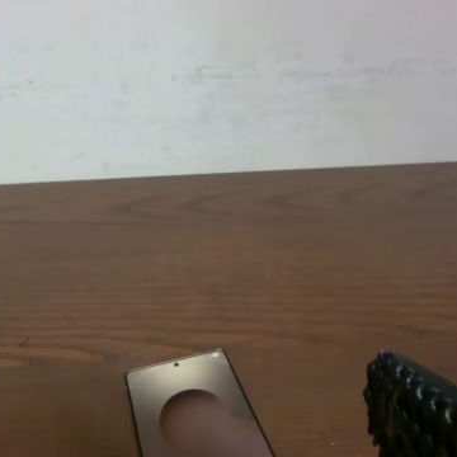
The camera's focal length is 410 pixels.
Aligning with the phone at column 192, row 411. Lateral correction? Vertical correction? A rough figure will do.

The end effector points straight at the phone at column 192, row 411 after shifting 1cm to the right and 15cm down.

depth from camera for the phone at column 192, row 411
A rough figure will do.

As far as I can tell, the phone at column 192, row 411 is 27cm from the camera.

